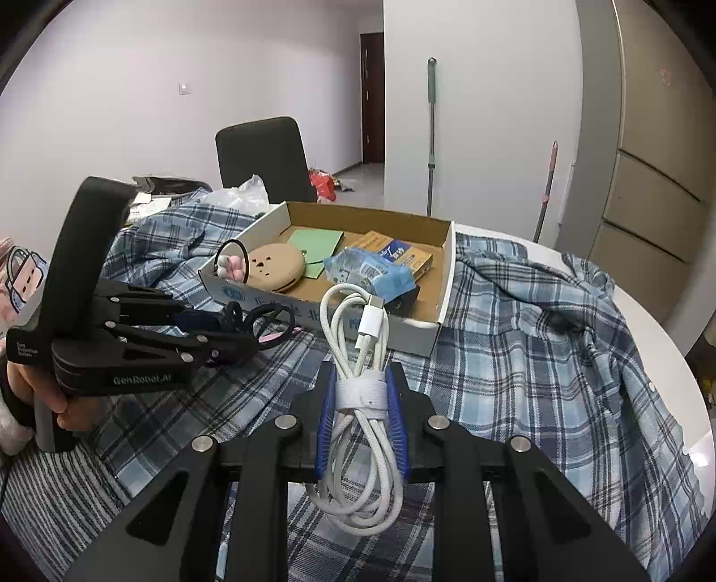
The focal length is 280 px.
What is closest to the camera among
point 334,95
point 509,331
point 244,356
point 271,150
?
point 244,356

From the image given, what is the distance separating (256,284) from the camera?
10.63 inches

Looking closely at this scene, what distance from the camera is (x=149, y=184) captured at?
1.567 ft

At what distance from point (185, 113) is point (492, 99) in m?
1.787

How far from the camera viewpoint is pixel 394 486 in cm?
7.7

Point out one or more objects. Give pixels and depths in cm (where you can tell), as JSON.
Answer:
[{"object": "black chair", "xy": [263, 156], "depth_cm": 94.4}, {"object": "coiled white USB cable", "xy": [362, 341]}, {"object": "blue plaid shirt", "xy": [538, 341], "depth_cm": 22.1}, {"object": "round white table", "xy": [661, 341]}, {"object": "mop", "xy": [431, 133], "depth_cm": 108.9}, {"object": "tan round pouch", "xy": [277, 265], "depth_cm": 29.1}]

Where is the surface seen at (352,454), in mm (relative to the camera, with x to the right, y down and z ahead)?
(-2, 99, 157)

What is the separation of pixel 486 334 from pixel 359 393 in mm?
182

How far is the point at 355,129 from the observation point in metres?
3.406

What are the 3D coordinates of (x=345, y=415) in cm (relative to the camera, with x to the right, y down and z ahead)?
(-0.4, 4.4, 9.8)

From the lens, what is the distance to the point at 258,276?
0.921 ft

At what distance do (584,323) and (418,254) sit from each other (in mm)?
193

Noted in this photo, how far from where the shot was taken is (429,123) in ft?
3.516

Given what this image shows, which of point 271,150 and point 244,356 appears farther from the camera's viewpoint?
point 271,150

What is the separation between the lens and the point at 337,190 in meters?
2.907

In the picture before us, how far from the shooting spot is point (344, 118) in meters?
3.047

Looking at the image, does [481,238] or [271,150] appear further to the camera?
[271,150]

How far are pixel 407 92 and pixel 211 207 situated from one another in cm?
115.5
